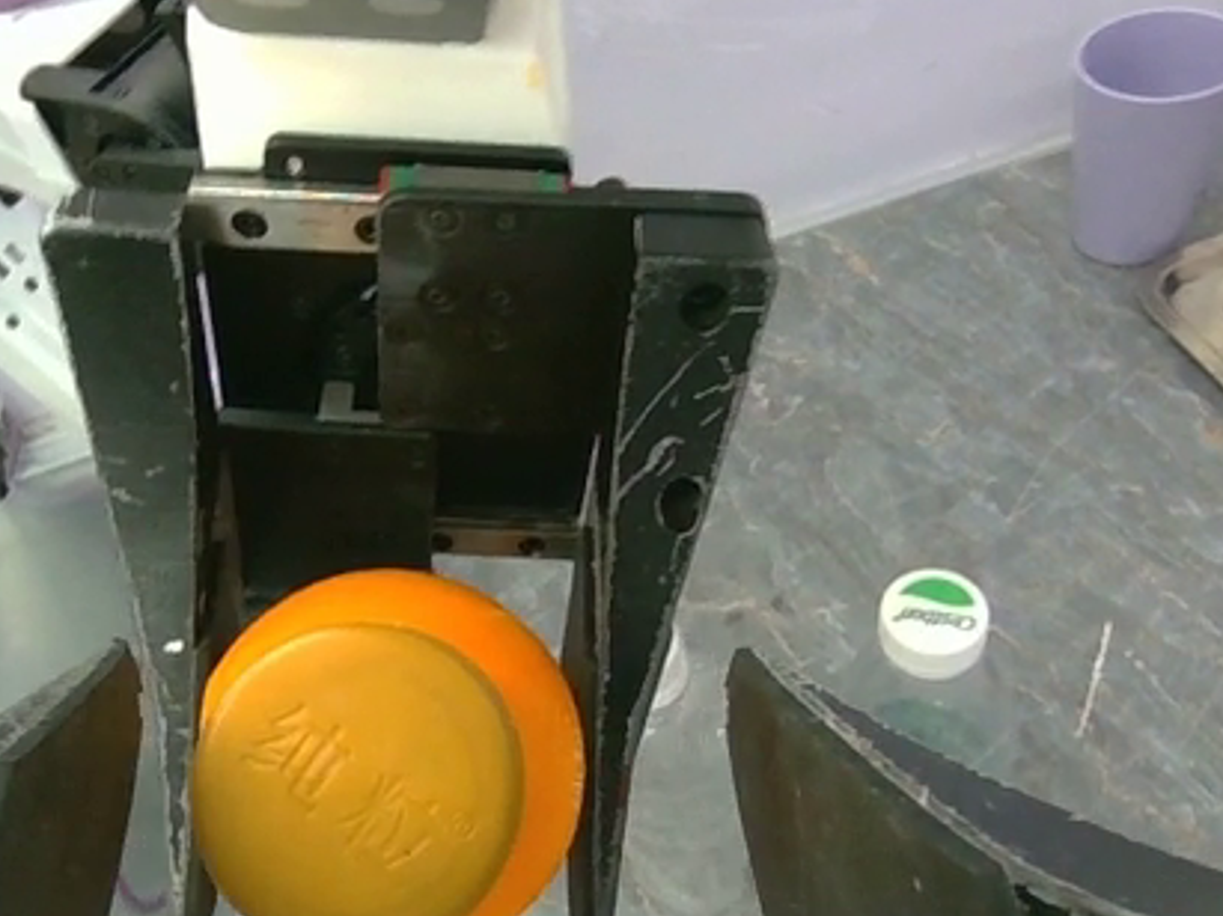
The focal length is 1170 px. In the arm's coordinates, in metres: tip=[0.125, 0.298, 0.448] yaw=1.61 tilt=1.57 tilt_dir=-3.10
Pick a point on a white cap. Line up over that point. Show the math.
White cap: pixel (935, 617)
Spot straight below the gripper: (434, 679)
Error right in the image ~ 0.104 m
Error up in the image ~ 0.126 m
Image right, in the arm's axes = (cos(yaw), sin(yaw)) = (cos(1.61), sin(1.61)) = (-0.039, 0.999)
Image up, in the arm's axes = (-sin(yaw), cos(yaw)) = (-0.999, -0.039)
Move = error right * image right + error up * image up = 0.104 * (-0.039, 0.999) + 0.126 * (-0.999, -0.039) = (-0.130, 0.099) m
Goal = tip + move = (0.125, 0.298) + (-0.130, 0.099) = (-0.005, 0.397) m
Length of the move = sqrt((-0.130)**2 + 0.099**2) = 0.163 m
Lined up already (within 0.02 m)? 0.163 >= 0.02, so no
